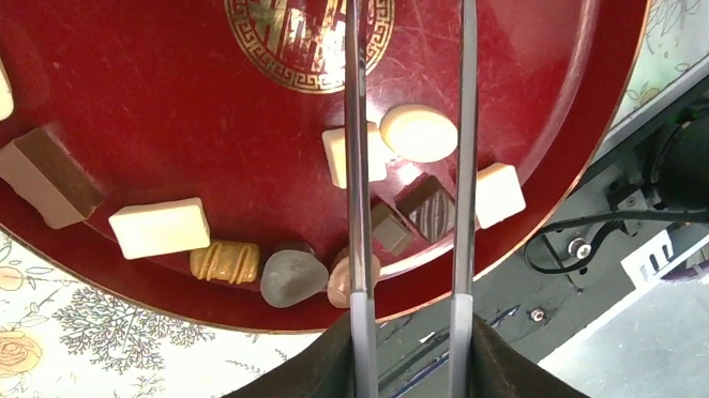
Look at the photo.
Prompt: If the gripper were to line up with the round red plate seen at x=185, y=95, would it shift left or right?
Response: Left for the round red plate seen at x=185, y=95.

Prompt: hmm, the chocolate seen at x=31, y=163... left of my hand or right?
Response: I'd say left.

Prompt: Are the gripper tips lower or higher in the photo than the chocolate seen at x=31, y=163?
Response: The gripper tips are lower in the photo.

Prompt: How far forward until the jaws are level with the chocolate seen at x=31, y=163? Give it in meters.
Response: About 0.057 m along the axis.

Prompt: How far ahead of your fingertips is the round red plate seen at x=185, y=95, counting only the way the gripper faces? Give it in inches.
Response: Looks like 3.8 in.

